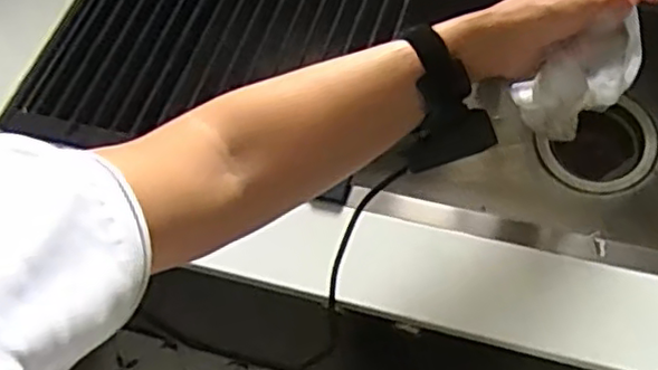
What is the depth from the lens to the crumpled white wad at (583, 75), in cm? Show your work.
Opposite edges: (521, 120), (640, 26)
Actual size across the view ≈ 13.0 cm
Size in the image = sqrt((640 - 521)^2 + (120 - 26)^2) = 152 px
Focal length ≈ 710 px
Depth = focal length * actual size / size in the image = 710 * 13.0 / 152 = 60.7 cm
